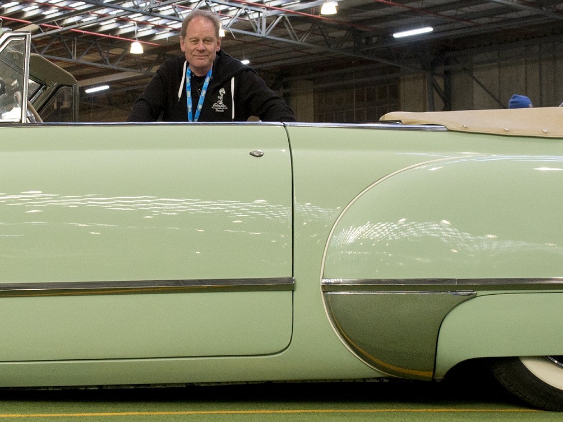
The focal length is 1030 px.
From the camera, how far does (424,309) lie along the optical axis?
111 inches

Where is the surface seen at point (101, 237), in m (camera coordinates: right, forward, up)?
(-0.48, 2.75, -0.07)

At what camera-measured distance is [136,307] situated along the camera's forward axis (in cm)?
276

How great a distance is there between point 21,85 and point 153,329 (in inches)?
39.7

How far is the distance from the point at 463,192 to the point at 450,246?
0.15 metres

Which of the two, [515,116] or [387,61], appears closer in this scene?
[515,116]

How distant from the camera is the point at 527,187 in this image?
2.87 m

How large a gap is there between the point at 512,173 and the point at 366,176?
1.31ft

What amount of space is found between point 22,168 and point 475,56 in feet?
65.9

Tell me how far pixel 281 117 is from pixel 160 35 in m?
14.9

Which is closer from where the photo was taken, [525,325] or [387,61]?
[525,325]

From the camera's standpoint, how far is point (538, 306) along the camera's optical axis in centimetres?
285

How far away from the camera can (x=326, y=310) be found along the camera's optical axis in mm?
2814

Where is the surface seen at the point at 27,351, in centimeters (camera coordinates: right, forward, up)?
(-69, 277, -38)

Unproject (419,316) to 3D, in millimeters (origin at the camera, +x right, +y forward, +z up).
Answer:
(368, 2821, -283)

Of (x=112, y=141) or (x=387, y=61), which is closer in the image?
(x=112, y=141)

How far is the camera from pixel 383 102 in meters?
23.2

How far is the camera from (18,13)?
673 inches

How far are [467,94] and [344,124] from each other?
1977 centimetres

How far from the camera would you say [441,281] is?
2806 mm

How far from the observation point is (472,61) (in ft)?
72.6
